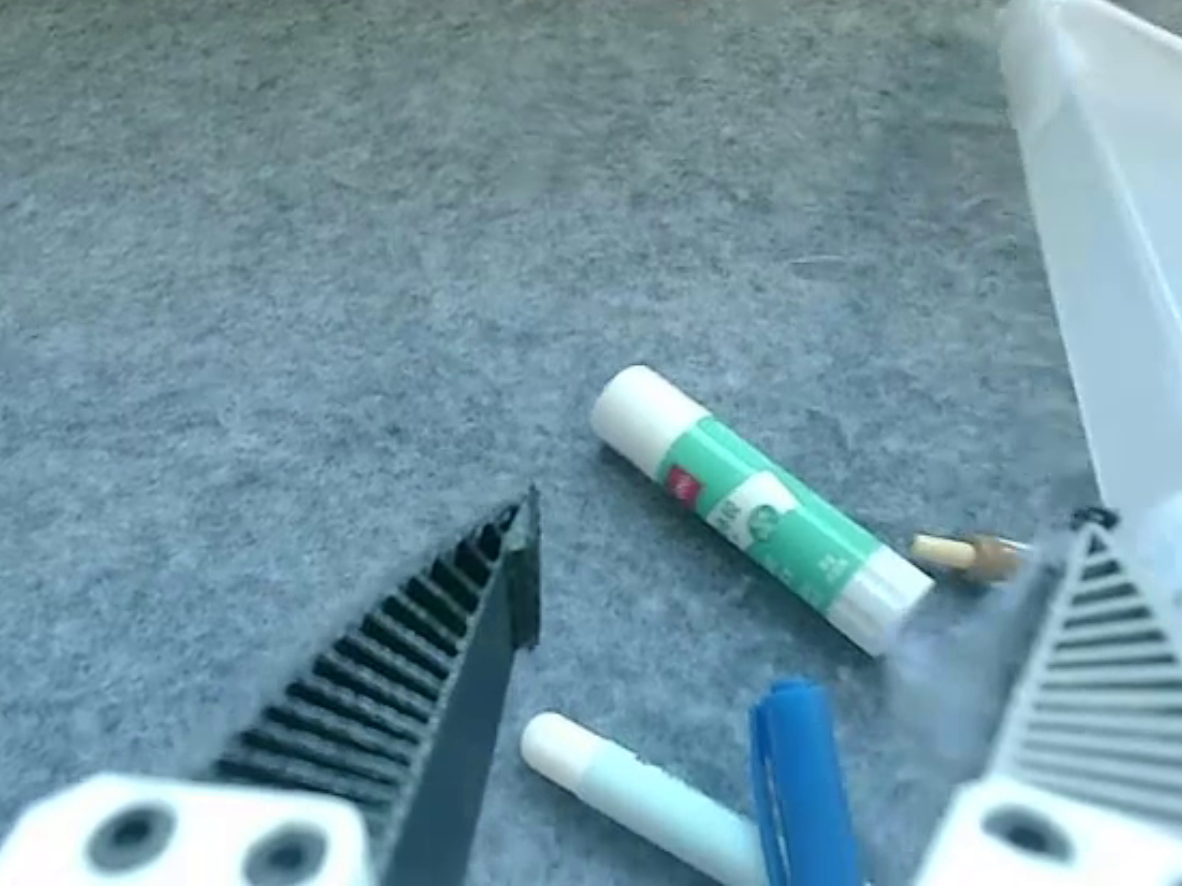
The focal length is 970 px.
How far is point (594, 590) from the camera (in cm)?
21.6
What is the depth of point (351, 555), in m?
0.223
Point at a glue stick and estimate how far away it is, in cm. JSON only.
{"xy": [753, 506], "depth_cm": 20.7}
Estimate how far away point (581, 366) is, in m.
0.253
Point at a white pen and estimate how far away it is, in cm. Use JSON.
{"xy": [624, 796], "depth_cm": 18.1}
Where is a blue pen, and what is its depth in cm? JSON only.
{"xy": [806, 801], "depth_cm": 16.6}
